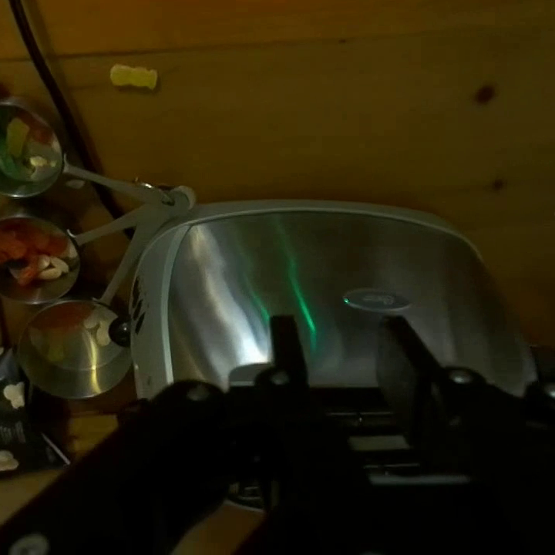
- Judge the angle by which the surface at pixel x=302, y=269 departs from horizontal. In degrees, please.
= 83
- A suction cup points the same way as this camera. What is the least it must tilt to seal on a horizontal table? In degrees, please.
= 32
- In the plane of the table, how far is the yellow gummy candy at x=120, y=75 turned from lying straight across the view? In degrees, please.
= 9
